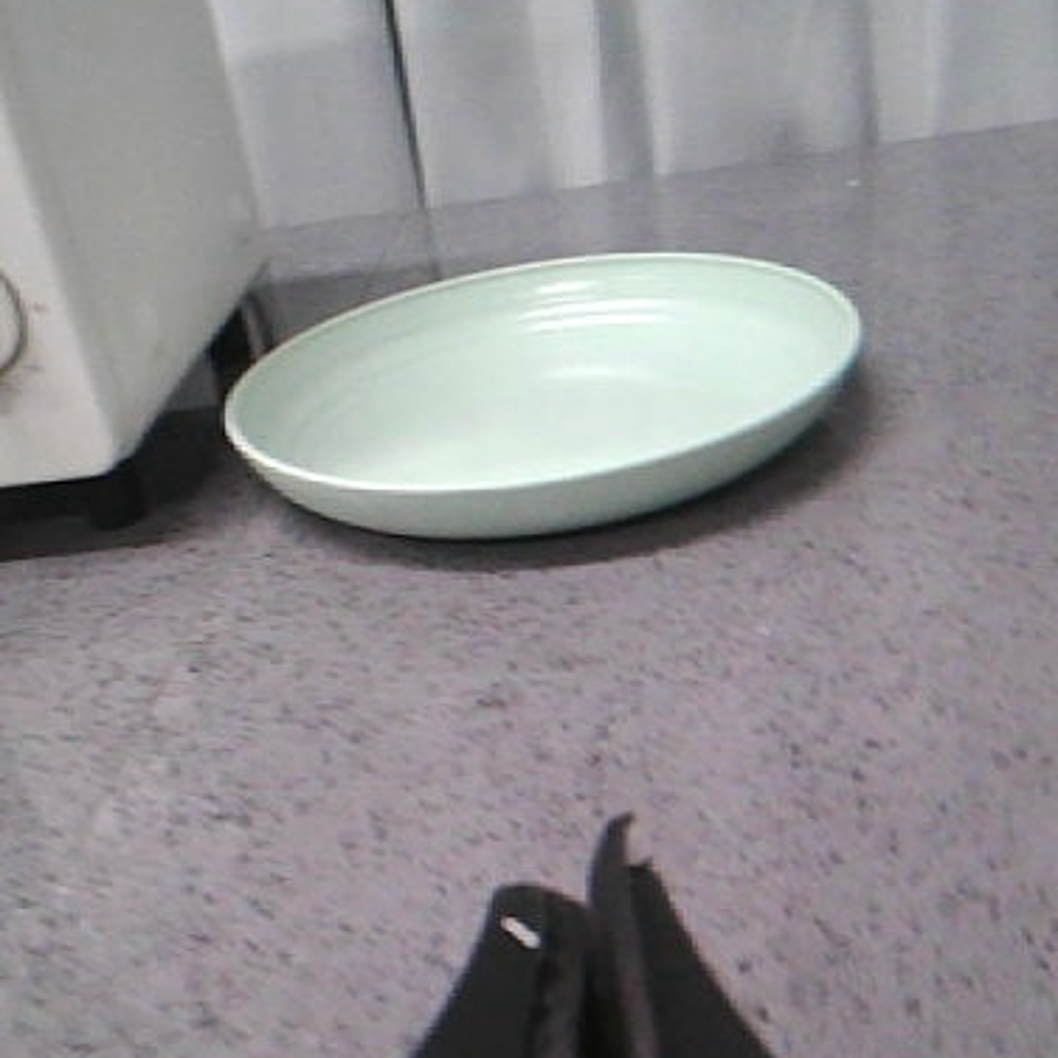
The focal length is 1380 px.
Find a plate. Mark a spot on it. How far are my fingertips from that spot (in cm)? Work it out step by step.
Where the fingertips would meet: at (589, 986), depth ≈ 11.7 cm
Plate: at (566, 392), depth ≈ 46.4 cm
Ahead = object depth - fingertip depth = 46.4 - 11.7 = 34.7 cm
Right of the fingertips ≈ 0.1 cm
Down from the fingertips ≈ -10.4 cm
Total distance = √(ahead² + right² + down²) = √(34.7² + 0.1² + (-10.4)²) = 36.2 cm
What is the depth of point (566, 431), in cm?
43.6
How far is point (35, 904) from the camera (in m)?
0.28
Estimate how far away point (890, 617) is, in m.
0.32
